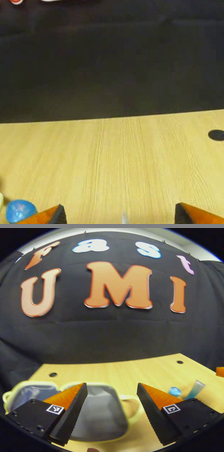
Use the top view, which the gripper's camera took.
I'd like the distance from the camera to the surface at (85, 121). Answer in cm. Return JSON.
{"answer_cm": 66.9}
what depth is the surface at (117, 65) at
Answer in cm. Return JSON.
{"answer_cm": 57.6}
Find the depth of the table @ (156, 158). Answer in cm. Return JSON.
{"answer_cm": 49.6}
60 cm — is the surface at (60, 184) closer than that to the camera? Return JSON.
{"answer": true}
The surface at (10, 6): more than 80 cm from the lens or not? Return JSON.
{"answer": false}
